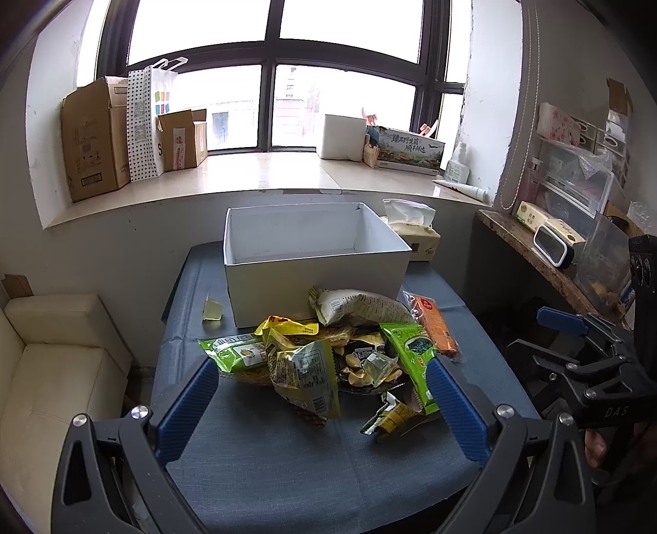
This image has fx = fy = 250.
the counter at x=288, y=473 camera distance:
8.8 inches.
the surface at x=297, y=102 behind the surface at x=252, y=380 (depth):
22.9 inches.
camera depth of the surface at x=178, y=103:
28.4 inches.
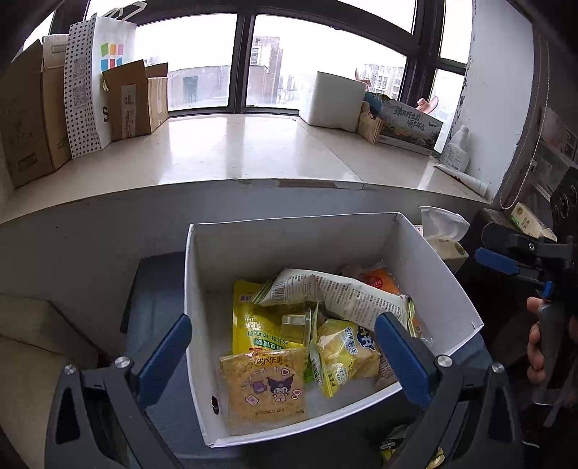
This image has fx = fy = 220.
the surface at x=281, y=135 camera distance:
18.4 inches.
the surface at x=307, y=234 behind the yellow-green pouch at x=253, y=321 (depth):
1.4 inches.
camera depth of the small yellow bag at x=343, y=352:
8.0 inches.
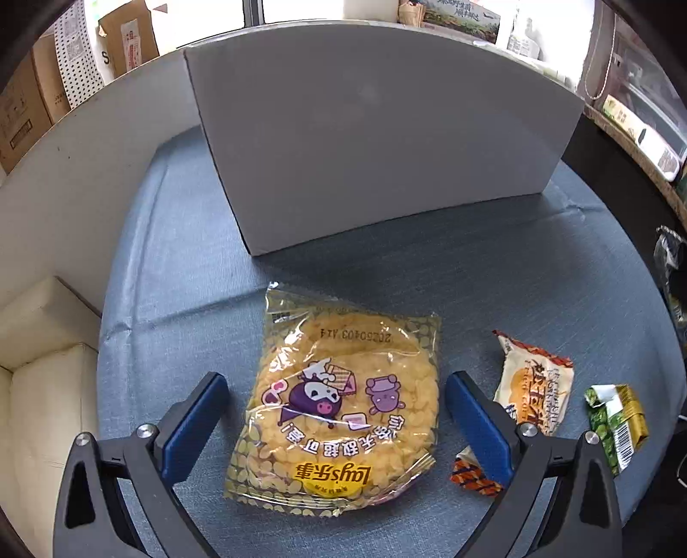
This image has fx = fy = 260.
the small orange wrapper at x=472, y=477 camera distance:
3.2 inches.
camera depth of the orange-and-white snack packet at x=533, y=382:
3.6 inches.
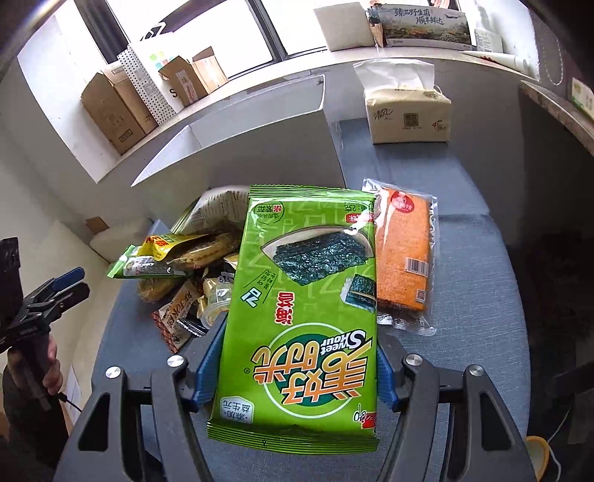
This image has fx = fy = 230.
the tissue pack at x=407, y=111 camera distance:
9.9 inches.
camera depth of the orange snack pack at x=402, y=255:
7.0 inches.
